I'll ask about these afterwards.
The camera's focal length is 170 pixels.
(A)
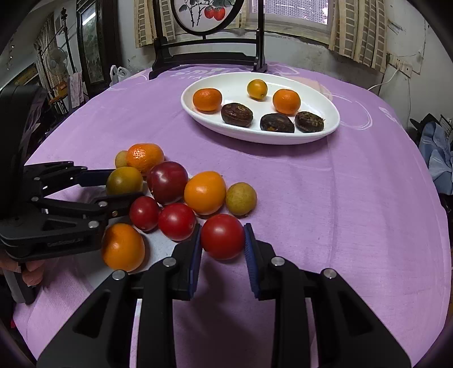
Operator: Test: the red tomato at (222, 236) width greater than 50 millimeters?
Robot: no
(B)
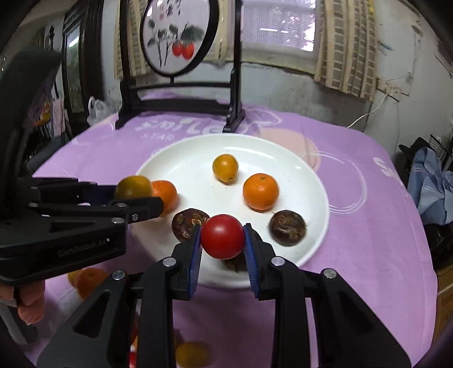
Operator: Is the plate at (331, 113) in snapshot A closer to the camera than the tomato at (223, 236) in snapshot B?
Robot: no
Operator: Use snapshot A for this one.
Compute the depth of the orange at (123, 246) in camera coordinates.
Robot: 103 millimeters
